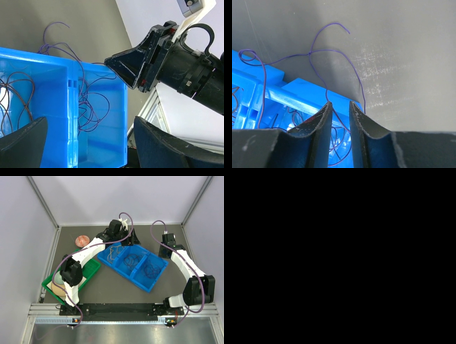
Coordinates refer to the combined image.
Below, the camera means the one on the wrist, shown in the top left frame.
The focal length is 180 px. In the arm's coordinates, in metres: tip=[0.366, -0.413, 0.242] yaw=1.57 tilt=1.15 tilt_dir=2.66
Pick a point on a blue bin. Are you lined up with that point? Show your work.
Blue bin: pixel (72, 138)
Where the gripper would land if lowered vertically: (1, 116)
Offset right in the picture ≈ 0.072 m
Offset up in the picture ≈ -0.036 m
Picture right, in the arm's axes = (cos(yaw), sin(yaw)) = (cos(1.57), sin(1.57)) = (0.001, 1.000)
Picture up, in the arm's axes = (-sin(yaw), cos(yaw)) = (-1.000, 0.001)
Move = offset right × picture right + offset up × picture up = 0.072 × (0.001, 1.000) + (-0.036) × (-1.000, 0.001) = (0.036, 0.072) m
Target = tip + move = (0.366, -0.413) + (0.036, 0.072) = (0.402, -0.341) m
Distance to move = √(0.036² + 0.072²) = 0.080 m
Lined up (within 0.02 m)? 0.080 ≥ 0.02, so no
